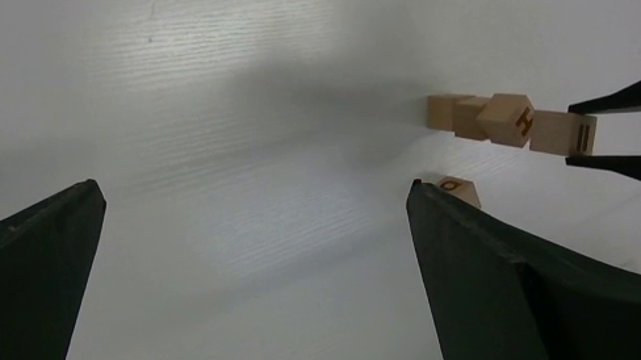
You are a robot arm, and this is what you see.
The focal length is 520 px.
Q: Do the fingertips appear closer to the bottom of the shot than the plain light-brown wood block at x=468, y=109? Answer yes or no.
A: yes
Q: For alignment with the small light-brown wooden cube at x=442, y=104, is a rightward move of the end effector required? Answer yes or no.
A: yes
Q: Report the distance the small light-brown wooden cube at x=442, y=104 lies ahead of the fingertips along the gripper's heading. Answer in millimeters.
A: 223 mm
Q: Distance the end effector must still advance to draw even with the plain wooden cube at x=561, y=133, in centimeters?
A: 14.4 cm
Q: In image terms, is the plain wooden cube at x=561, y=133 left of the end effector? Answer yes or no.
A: no
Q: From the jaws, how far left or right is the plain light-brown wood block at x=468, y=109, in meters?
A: right 0.166 m
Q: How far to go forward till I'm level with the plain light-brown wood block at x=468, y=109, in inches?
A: 7.9 in
